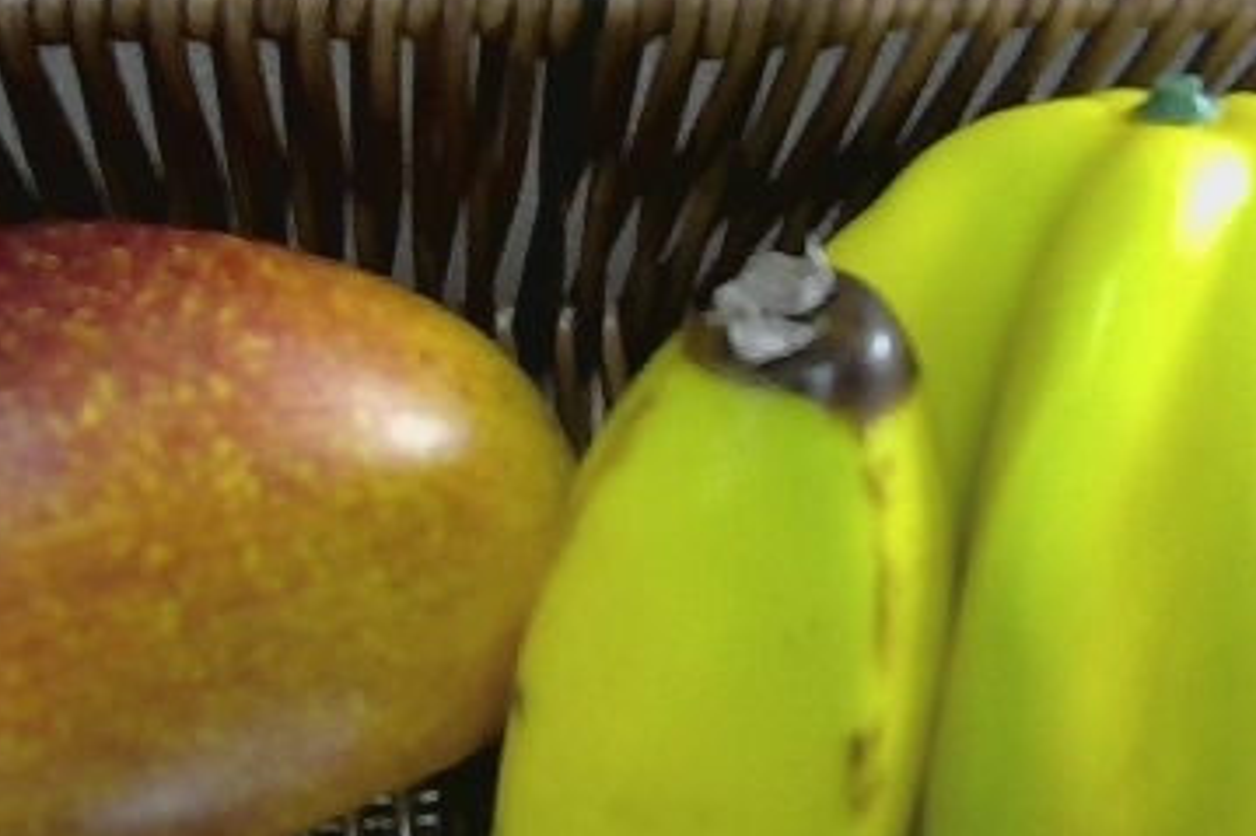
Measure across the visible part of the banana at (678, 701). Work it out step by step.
True size ≈ 3.2 cm
Endpoints: (518, 676), (922, 740)
Apparent size = √((922 - 518)² + (740 - 676)²) = 409 px
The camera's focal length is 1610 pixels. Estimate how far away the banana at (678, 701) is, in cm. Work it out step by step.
Distance from the camera = focal length · true size / apparent size = 1610 · 3.2 / 409 = 12.6 cm
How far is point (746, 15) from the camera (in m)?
0.147
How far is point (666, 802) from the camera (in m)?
0.124
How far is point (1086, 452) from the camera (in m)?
0.123
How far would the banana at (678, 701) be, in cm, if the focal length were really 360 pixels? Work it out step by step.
Distance from the camera = focal length · true size / apparent size = 360 · 3.2 / 409 = 2.8 cm
